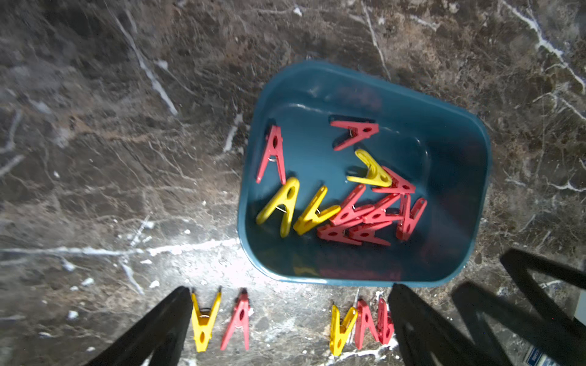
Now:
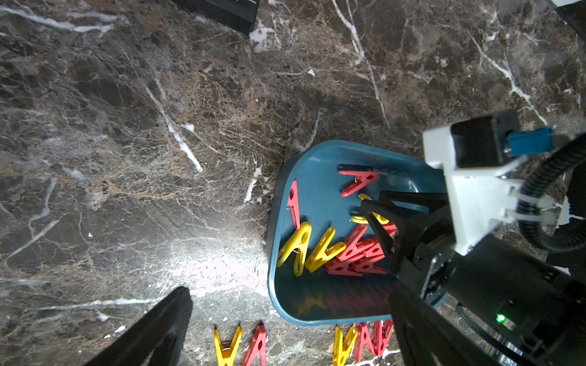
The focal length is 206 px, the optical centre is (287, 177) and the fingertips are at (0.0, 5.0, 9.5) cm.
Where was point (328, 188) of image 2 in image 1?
[319, 142]
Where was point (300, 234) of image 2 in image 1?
[285, 189]
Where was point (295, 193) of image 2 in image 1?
[279, 142]
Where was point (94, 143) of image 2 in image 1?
[61, 75]
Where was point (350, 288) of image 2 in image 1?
[346, 256]
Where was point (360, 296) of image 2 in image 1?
[356, 262]
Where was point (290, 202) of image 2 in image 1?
[274, 151]
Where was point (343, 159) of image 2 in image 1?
[335, 108]
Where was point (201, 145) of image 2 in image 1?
[176, 85]
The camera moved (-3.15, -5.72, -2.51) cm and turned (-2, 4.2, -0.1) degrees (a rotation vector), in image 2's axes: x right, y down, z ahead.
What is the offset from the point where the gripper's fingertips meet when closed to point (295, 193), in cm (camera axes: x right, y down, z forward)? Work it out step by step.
Match in image 1: (279, 142)
Lens distortion: small
Corrected for the turn = (279, 142) rotated by (2, -4.2, 0.1) degrees = (264, 134)
Parallax in y = 134 − 193 = -59 px
Pixels from centre = 134 − 177 = -43 px
Depth = (focal length × move down − pixels from centre × move ahead) / parallax = (206 × (-5.72) − (-43) × (-2.51)) / (-59) = (-1178.32 − 107.93) / (-59) = -1286.25 / (-59) = 21.8 cm
Right of the camera = (x − centre x) × depth / focal length = (295 − 287) × 21.8 / 206 = 0.8 cm
Down from the camera = (y − centre y) × depth / focal length = (193 − 177) × 21.8 / 206 = 1.7 cm
Offset = (right, down, depth) − fingertips = (0.8, 1.7, 21.8) − (0.0, 5.0, 9.5) = (0.8, -3.3, 12.3) cm
Would the fingertips close on that exact spot? no
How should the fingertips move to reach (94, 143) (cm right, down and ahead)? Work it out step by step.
Match in image 1: (61, 75)
Lens distortion: small
Corrected for the turn = (61, 75) rotated by (2, -4.2, 0.1) degrees = (20, 56)
Parallax in y = 56 − 143 = -87 px
Pixels from centre = 56 − 177 = -121 px
Depth = (focal length × move down − pixels from centre × move ahead) / parallax = (206 × (-5.72) − (-121) × (-2.51)) / (-87) = (-1178.32 − 303.71) / (-87) = -1482.03 / (-87) = 17.0 cm
Right of the camera = (x − centre x) × depth / focal length = (94 − 287) × 17.0 / 206 = -15.9 cm
Down from the camera = (y − centre y) × depth / focal length = (143 − 177) × 17.0 / 206 = -2.8 cm
Offset = (right, down, depth) − fingertips = (-15.9, -2.8, 17.0) − (0.0, 5.0, 9.5) = (-15.9, -7.8, 7.5) cm
Would the fingertips close on that exact spot? no
